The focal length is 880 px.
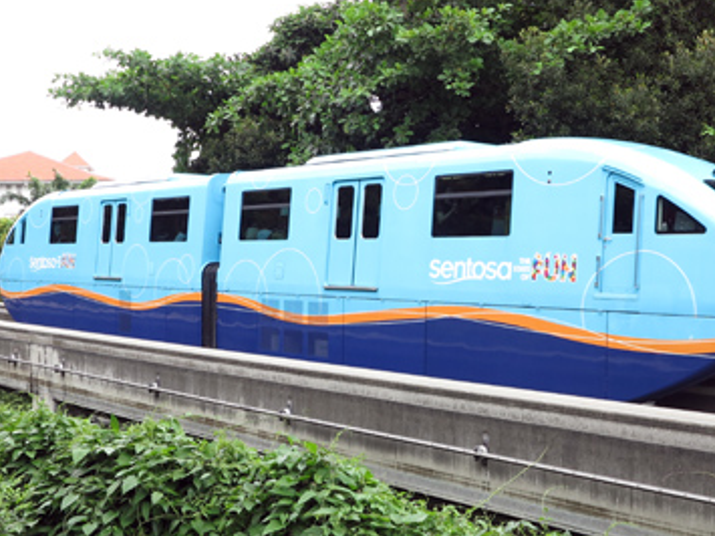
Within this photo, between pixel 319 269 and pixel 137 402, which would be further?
pixel 319 269

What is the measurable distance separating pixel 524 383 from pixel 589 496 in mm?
3814

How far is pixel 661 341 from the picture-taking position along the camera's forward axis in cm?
822

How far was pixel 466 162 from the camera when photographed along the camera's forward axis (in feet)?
33.2

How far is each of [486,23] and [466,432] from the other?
13.8m

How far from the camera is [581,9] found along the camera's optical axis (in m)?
18.8

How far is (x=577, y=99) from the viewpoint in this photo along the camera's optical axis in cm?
1750

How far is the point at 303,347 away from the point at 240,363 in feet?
11.5

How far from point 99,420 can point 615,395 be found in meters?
5.90

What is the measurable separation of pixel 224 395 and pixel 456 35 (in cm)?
1217

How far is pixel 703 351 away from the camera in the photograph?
795 cm

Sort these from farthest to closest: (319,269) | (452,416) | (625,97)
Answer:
(625,97) > (319,269) > (452,416)

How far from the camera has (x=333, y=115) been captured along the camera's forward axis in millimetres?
21591

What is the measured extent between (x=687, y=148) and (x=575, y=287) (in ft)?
32.4

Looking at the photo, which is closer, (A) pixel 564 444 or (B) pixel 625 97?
(A) pixel 564 444

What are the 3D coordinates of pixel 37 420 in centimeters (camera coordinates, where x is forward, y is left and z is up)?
(644, 230, -110)

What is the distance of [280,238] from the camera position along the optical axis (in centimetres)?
1249

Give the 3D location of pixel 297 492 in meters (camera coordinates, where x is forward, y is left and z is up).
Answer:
(4.73, 0.32, -1.21)

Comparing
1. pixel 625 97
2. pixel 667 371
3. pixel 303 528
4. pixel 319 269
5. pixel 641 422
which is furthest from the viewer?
pixel 625 97

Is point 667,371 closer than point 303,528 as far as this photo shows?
No

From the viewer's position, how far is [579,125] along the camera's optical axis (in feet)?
58.7

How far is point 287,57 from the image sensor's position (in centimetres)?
2836

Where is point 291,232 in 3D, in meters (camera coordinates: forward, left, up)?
(12.33, 0.92, 0.49)
